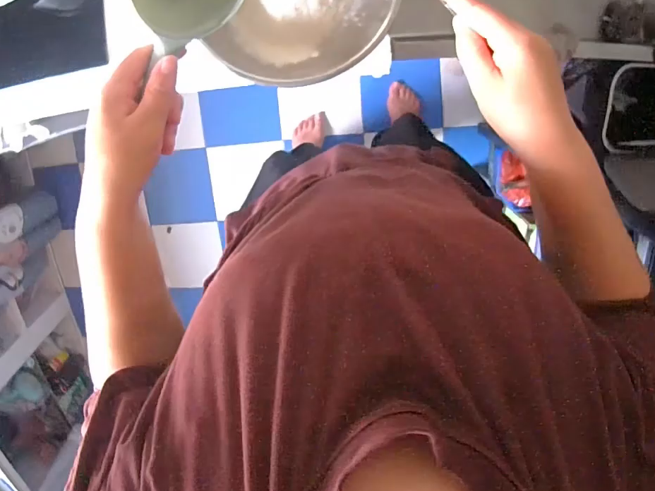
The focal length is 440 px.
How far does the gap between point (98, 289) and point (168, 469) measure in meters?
0.183

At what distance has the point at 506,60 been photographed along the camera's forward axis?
257 millimetres

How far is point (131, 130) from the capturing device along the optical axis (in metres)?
0.281

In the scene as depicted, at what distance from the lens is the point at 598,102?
0.580m

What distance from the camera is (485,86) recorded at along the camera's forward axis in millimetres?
275

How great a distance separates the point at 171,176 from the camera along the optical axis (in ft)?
4.186

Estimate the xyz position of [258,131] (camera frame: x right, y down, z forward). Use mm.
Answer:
(-203, -332, 1236)

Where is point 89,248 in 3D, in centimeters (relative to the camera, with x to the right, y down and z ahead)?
(-18.6, 0.7, 30.5)

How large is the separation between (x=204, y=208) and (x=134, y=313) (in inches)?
43.25

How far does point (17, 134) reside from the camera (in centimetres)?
56.4

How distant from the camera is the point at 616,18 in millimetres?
600

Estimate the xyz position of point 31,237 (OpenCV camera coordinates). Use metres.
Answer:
(-1.024, 0.008, 1.259)

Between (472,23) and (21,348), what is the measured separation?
160.2 centimetres

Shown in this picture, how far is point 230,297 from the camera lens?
246mm

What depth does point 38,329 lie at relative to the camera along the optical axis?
1342 millimetres

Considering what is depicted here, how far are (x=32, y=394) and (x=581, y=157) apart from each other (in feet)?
5.414
